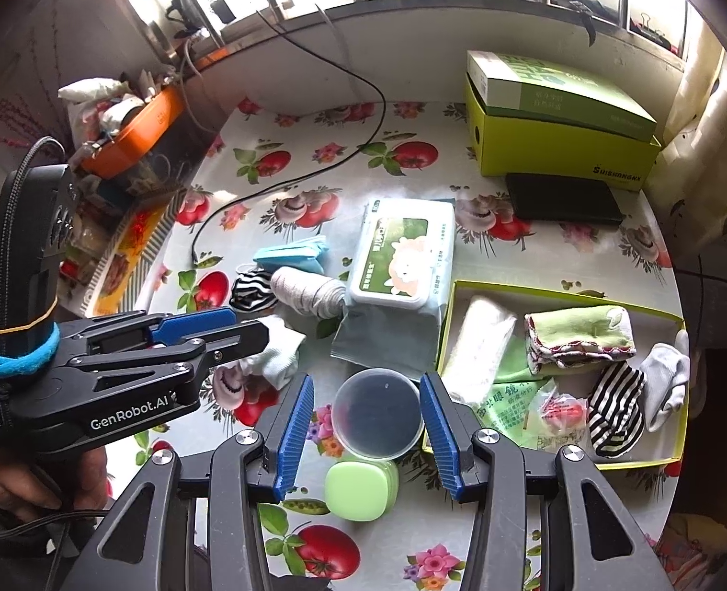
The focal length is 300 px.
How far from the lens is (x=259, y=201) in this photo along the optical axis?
1.407 ft

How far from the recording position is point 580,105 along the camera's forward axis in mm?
209

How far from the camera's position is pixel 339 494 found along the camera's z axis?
7.08 inches

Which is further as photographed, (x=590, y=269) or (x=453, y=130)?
(x=453, y=130)

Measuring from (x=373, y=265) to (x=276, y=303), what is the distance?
144mm

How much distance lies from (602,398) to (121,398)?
319 mm

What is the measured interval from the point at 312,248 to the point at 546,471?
292 mm

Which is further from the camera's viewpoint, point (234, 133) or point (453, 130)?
point (234, 133)

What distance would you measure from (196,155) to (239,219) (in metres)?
0.338

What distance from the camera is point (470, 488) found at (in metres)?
0.062

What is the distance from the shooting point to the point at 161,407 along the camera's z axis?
0.083m

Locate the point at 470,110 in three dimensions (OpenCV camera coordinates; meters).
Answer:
(0.149, -0.260, 0.335)

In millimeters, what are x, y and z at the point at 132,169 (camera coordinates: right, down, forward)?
(-517, -287, 464)

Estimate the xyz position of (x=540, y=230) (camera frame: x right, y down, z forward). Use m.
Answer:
(0.207, -0.078, 0.295)

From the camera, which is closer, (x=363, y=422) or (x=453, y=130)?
(x=363, y=422)

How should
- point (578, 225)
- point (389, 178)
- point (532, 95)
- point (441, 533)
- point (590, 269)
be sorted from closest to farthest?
point (441, 533)
point (532, 95)
point (590, 269)
point (578, 225)
point (389, 178)

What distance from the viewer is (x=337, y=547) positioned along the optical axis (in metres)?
0.206

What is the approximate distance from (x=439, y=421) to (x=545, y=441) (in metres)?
0.183

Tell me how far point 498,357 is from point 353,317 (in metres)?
0.129

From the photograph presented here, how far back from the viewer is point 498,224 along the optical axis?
311mm

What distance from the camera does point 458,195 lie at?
0.342 meters

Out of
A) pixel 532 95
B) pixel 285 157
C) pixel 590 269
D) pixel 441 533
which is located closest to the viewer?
pixel 441 533

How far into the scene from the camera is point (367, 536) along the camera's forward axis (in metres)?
0.206
